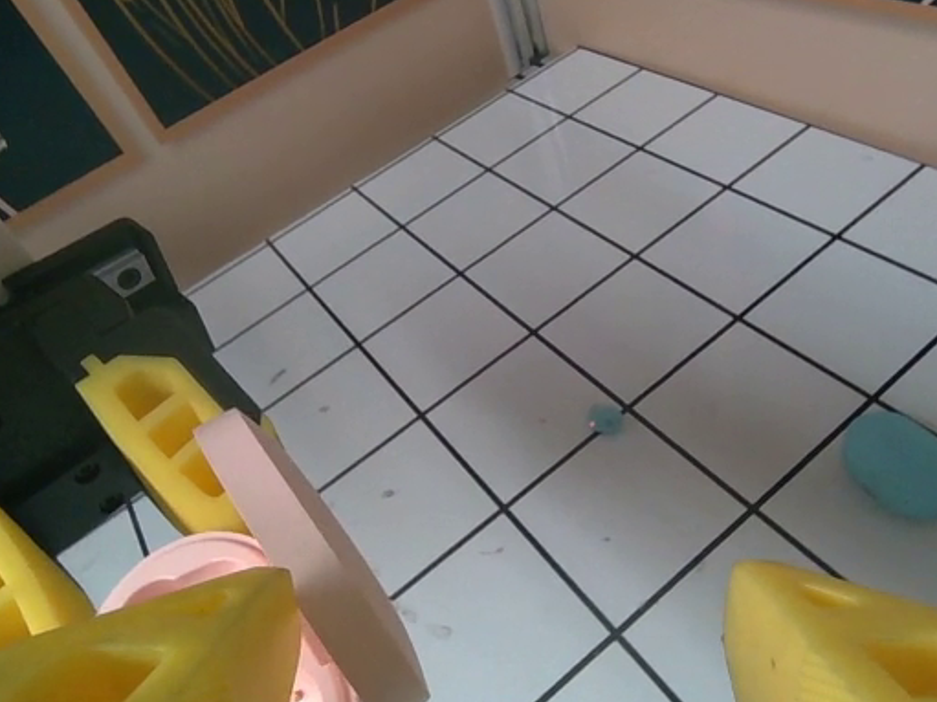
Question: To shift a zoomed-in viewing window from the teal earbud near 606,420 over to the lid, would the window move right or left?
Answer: left

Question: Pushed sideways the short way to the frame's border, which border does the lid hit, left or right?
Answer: left

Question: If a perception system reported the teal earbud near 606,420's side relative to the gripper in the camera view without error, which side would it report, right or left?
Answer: right

